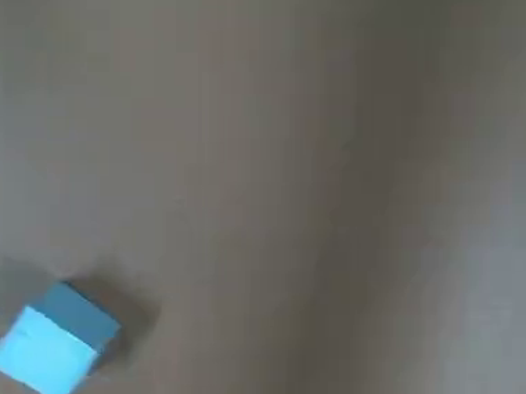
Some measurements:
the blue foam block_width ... 61 mm
